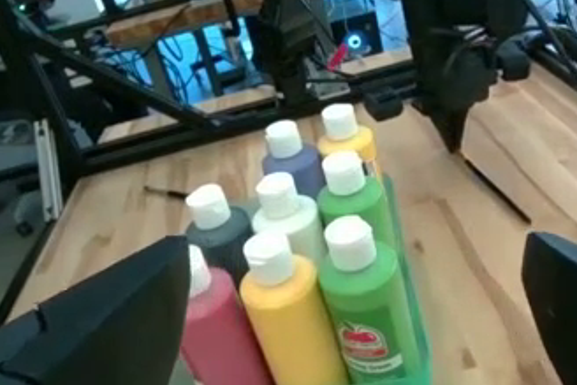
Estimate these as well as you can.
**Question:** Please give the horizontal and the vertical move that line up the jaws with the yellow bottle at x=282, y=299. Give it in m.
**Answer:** Adjust 0.03 meters to the left and 0.14 meters down.

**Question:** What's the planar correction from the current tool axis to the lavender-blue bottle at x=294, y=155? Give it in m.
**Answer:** Aligning the claw with the lavender-blue bottle at x=294, y=155 in the gripper's frame takes 0.03 meters to the left and 0.10 meters down.

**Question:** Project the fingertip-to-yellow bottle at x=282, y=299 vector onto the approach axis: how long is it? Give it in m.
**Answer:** Something like 0.19 meters.

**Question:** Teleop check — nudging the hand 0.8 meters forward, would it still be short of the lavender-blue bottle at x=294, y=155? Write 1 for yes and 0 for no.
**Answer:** 0

